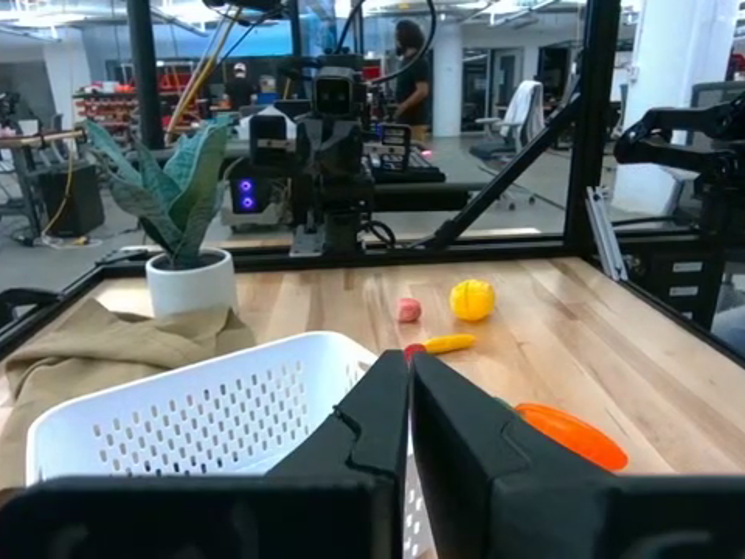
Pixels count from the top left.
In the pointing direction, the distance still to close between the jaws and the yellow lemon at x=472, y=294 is 0.402 m.
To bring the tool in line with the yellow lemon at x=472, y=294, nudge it right.
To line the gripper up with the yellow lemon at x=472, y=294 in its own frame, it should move 0.106 m right and 0.137 m down.
